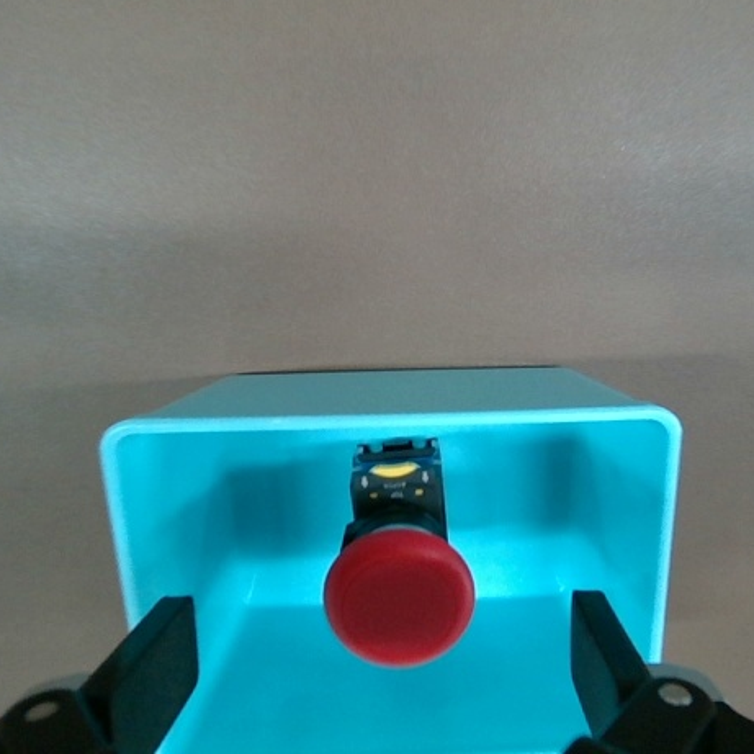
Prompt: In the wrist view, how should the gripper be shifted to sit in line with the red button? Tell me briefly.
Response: It needs 0.3 centimeters right and 0.9 centimeters up.

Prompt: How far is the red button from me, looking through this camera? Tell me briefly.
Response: Depth: 15.5 centimeters.

